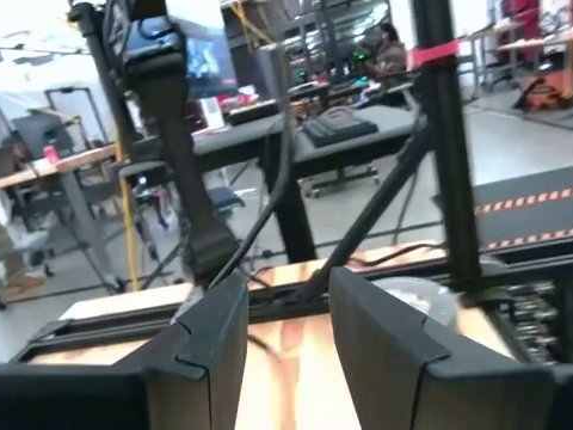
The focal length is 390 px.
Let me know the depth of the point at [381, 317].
76 millimetres
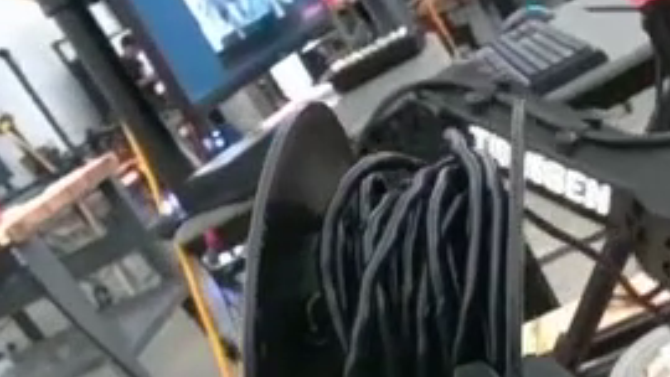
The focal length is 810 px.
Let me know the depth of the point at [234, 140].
1185 millimetres
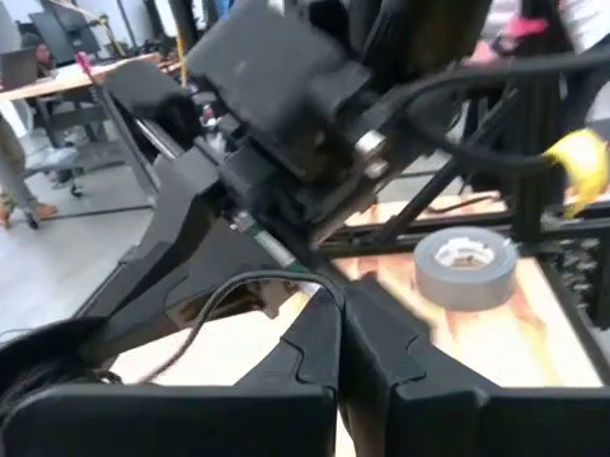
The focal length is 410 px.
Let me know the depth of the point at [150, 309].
152 millimetres
